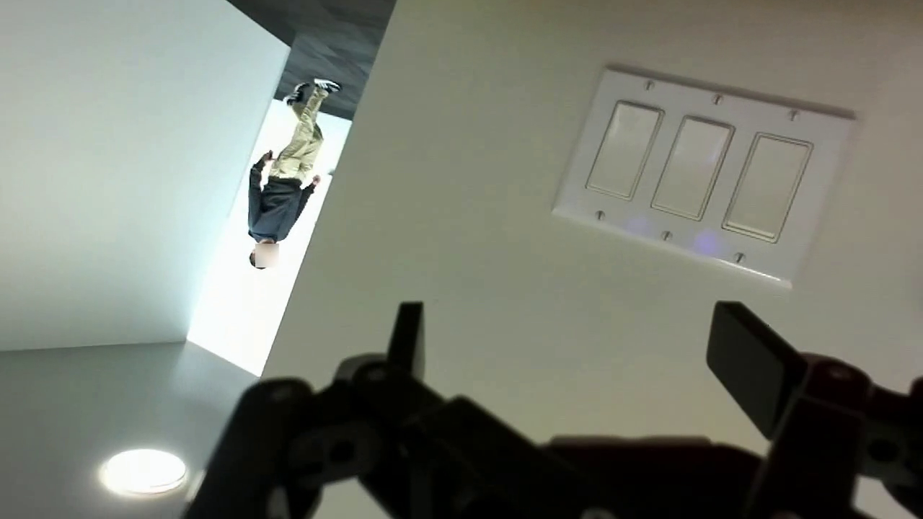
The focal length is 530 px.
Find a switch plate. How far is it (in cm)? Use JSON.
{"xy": [727, 181], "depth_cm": 35.0}
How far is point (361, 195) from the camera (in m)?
0.435
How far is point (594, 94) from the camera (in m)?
0.385
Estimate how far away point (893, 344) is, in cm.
32.2
